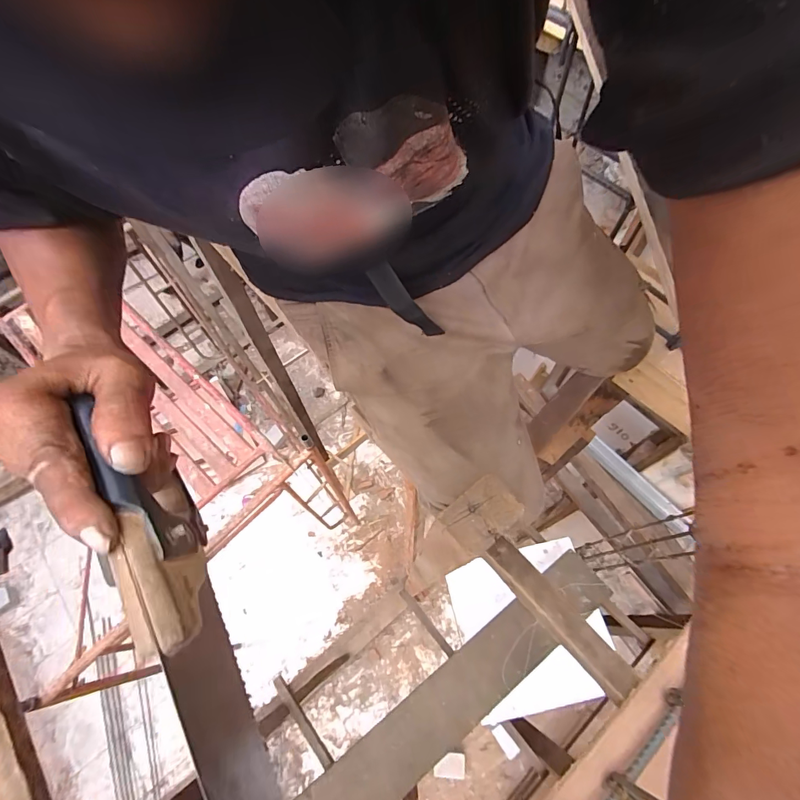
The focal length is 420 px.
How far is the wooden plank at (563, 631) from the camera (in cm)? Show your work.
Opposite edges: (494, 543), (629, 694)
Real size: about 26.6 cm
Apparent size = sqrt((629 - 494)^2 + (694 - 543)^2) = 203 px
Distance = focal length * real size / apparent size = 420 * 26.6 / 203 = 55.0 cm
